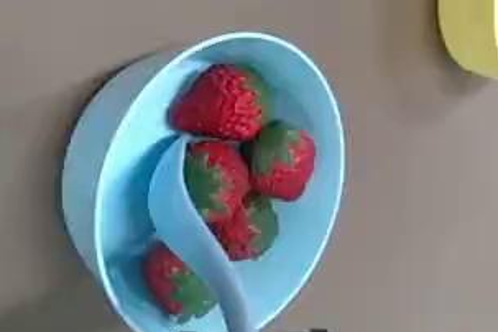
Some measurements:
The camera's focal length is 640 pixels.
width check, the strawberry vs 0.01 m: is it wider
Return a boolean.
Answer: true
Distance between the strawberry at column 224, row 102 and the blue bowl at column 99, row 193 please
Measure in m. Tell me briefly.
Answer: Looks like 0.07 m.
